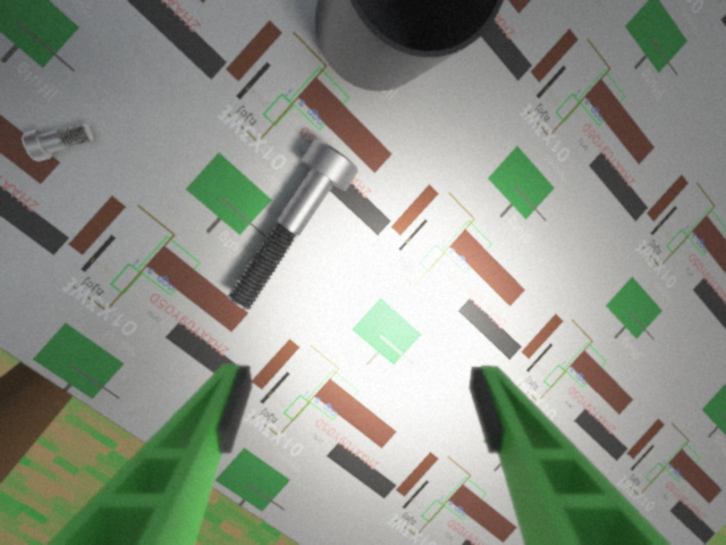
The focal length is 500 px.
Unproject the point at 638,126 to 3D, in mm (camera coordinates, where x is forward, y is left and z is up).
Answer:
(419, -231, 122)

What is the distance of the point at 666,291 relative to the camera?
1.499 ft

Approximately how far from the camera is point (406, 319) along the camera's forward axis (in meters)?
0.410

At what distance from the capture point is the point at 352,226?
0.386 meters

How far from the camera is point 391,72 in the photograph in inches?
11.92

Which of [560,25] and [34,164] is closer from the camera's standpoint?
[34,164]

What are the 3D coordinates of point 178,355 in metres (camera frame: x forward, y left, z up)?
(0.378, 0.140, -0.063)

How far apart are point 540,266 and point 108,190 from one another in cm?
34.1

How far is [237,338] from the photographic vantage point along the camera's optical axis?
0.384 meters

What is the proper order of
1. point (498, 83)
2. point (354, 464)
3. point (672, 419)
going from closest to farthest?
point (498, 83), point (354, 464), point (672, 419)

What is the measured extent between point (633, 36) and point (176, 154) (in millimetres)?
370

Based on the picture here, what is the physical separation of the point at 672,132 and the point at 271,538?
145.2cm

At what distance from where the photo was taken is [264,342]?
38.9 cm

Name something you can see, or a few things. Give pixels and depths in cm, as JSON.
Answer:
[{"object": "bolt", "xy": [294, 218], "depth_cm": 34.7}]

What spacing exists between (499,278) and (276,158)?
0.678 feet

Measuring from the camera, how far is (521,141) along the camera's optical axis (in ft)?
1.315

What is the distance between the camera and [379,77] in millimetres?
323

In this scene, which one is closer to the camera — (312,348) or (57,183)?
(57,183)
